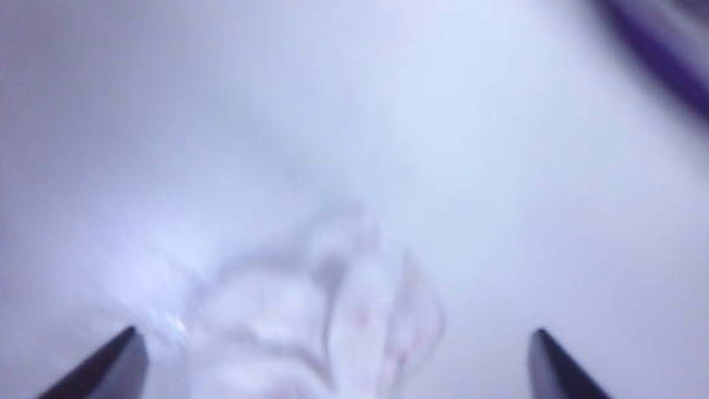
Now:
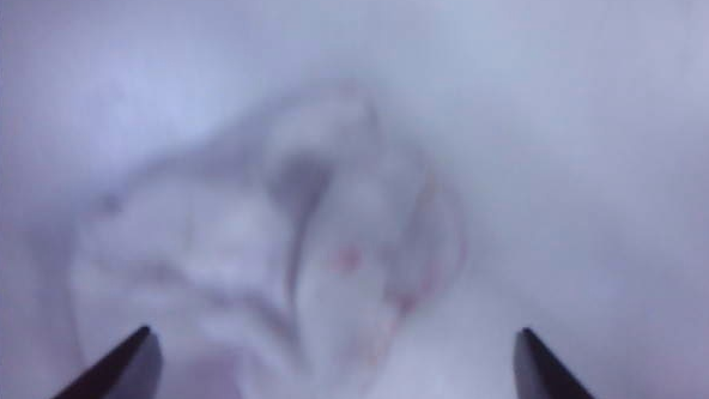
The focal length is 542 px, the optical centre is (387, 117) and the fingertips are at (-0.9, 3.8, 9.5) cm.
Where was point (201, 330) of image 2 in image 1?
[263, 370]
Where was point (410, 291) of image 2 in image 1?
[404, 349]
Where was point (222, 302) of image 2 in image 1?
[277, 351]
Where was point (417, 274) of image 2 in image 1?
[410, 336]
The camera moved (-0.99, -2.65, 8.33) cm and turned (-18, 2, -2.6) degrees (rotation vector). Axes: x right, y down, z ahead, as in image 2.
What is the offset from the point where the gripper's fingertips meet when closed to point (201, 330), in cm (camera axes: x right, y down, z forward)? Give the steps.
Same point in image 1: (263, 370)
Lens distortion: small
With the camera's turn undone = (263, 370) rotated by (18, -2, 2.6) degrees = (248, 179)
Disparity in y = 179 - 330 = -151 px
Pixels from centre = 179 - 117 = 62 px
Depth = (focal length × move down - pixels from centre × move ahead) / disparity = (542 × (-2.65) - 62 × 8.33) / (-151) = (-1436.3 - 516.46) / (-151) = -1952.76 / (-151) = 12.9 cm
Right of the camera = (x - centre x) × depth / focal length = (201 - 387) × 12.9 / 542 = -4.4 cm
Down from the camera = (y - centre y) × depth / focal length = (330 - 117) × 12.9 / 542 = 5.1 cm
Offset = (right, down, depth) - fingertips = (-4.4, 5.1, 12.9) - (-0.9, 3.8, 9.5) = (-3.5, 1.3, 3.4) cm
Between the fingers? no
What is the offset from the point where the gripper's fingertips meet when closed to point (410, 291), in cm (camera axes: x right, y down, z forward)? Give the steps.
Same point in image 1: (404, 349)
Lens distortion: small
With the camera's turn undone = (404, 349) rotated by (18, -2, 2.6) degrees = (378, 166)
Disparity in y = 166 - 291 = -125 px
Pixels from centre = 166 - 117 = 49 px
Depth = (focal length × move down - pixels from centre × move ahead) / disparity = (542 × (-2.65) - 49 × 8.33) / (-125) = (-1436.3 - 408.17) / (-125) = -1844.47 / (-125) = 14.8 cm
Right of the camera = (x - centre x) × depth / focal length = (410 - 387) × 14.8 / 542 = 0.6 cm
Down from the camera = (y - centre y) × depth / focal length = (291 - 117) × 14.8 / 542 = 4.8 cm
Offset = (right, down, depth) - fingertips = (0.6, 4.8, 14.8) - (-0.9, 3.8, 9.5) = (1.5, 1.0, 5.3) cm
Between the fingers? no
